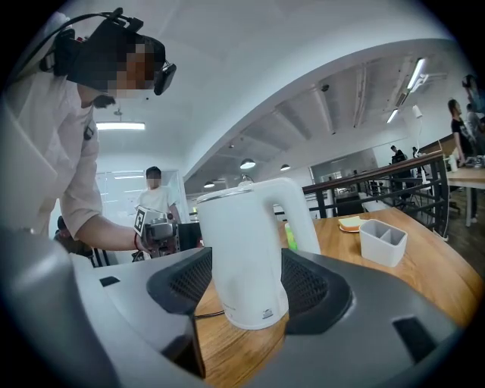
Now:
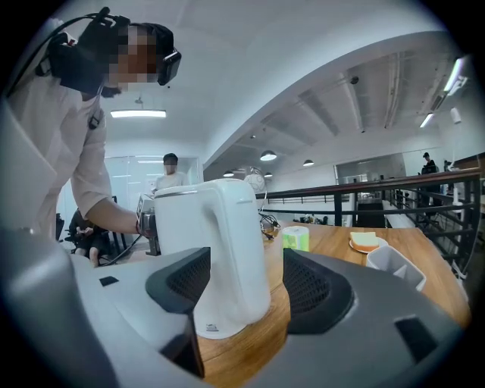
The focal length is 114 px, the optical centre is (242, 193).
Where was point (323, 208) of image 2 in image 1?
[306, 206]
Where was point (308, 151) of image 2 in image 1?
[284, 157]
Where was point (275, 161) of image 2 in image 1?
[254, 169]
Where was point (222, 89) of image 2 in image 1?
[201, 101]
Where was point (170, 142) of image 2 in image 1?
[149, 155]
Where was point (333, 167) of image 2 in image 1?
[308, 168]
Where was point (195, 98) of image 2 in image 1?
[173, 110]
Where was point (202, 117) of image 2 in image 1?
[181, 129]
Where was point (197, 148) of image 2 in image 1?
[177, 161]
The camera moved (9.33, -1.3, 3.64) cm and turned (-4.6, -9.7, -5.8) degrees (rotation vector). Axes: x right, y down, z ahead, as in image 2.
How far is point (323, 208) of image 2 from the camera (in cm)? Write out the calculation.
Match in image 1: (306, 206)
Lens distortion: too large to triangulate
Estimated depth ≈ 578.9 cm
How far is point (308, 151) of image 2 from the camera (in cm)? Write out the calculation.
Match in image 1: (284, 157)
Lens distortion: too large to triangulate
Estimated depth ≈ 585.4 cm
